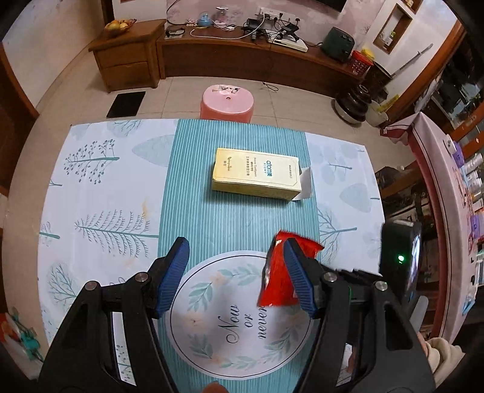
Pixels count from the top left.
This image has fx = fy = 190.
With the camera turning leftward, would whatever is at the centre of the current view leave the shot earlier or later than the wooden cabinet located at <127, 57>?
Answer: earlier
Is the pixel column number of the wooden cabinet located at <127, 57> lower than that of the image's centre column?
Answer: yes
